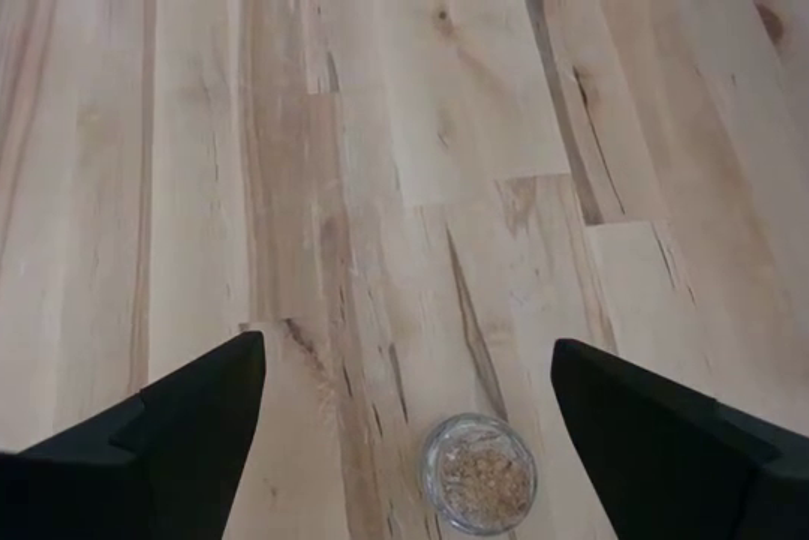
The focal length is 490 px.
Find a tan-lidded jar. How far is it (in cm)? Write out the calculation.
Location: (480, 473)
Endpoints: (421, 475), (537, 475)
Size in pixels = 537 − 421 = 116 px
Physical size ≈ 3.9 cm
Depth = focal length × physical size / size in pixels = 490 × 3.9 / 116 = 16.5 cm
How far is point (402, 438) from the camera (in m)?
0.219
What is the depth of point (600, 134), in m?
0.262
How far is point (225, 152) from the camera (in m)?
0.265
